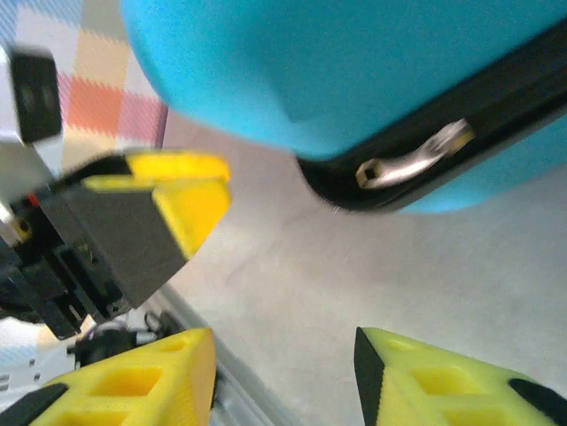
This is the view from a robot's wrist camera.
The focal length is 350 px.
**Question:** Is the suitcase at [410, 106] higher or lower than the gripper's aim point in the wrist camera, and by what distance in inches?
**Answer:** Up 2.1 inches.

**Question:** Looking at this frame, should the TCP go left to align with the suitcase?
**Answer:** Nope.

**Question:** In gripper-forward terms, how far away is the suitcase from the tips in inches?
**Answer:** 1.9 inches.

